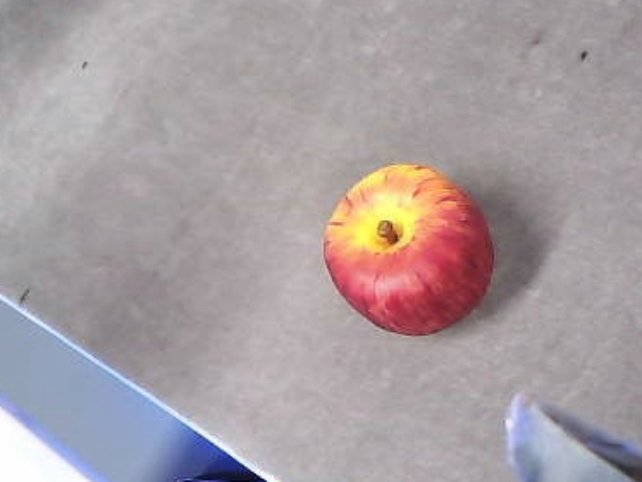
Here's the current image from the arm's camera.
Input: At what distance from the camera does the table @ (203, 81) appear? Reply in plain English.
Output: The depth at the table @ (203, 81) is 18.2 inches.
Input: Camera-to-spot at (398, 438) range? Reply in plain English.
Output: Relative to the camera, the spot at (398, 438) sits at a depth of 13.9 inches.
Input: Camera-to-apple @ (408, 248) range? Reply in plain English.
Output: Along the camera's viewing axis, the apple @ (408, 248) is 12.5 inches out.
Input: Compute the depth of the spot at (71, 97) in camera coordinates. Reply in plain English.
Output: The photo places the spot at (71, 97) at a depth of 19.4 inches.
